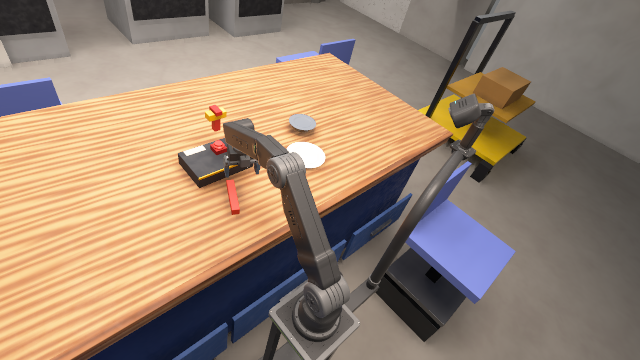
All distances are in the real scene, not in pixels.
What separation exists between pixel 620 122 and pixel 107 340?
5362 millimetres

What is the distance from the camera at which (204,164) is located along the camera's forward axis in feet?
4.100

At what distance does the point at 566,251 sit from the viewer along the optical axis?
104.34 inches

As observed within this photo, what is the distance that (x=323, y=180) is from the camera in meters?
1.403

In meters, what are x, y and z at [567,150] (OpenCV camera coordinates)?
(2.912, -0.347, 3.885)

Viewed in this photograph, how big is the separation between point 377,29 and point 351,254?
4.701 m

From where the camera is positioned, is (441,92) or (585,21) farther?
(585,21)

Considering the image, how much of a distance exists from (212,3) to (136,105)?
3.436 metres

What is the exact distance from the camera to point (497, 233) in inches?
103.70

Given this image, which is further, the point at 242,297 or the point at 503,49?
the point at 503,49

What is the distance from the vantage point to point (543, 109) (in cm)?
453.4

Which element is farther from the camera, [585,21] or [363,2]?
[363,2]

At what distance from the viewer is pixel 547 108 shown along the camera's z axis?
449.6 cm

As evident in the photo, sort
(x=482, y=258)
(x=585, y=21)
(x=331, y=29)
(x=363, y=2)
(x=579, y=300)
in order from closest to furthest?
(x=482, y=258), (x=579, y=300), (x=585, y=21), (x=331, y=29), (x=363, y=2)

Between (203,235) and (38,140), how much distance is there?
2.495 feet

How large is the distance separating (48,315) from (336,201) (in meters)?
0.938

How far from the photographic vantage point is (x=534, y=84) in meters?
4.503

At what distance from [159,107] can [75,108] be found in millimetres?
323

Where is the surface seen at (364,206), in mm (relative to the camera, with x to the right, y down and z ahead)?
(254, 151, 1884)

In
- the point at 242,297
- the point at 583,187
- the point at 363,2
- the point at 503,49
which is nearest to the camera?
the point at 242,297

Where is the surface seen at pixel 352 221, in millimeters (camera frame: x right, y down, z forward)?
(188, 240, 1906)

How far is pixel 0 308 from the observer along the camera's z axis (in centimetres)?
82.7

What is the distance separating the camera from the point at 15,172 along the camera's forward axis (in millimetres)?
1118
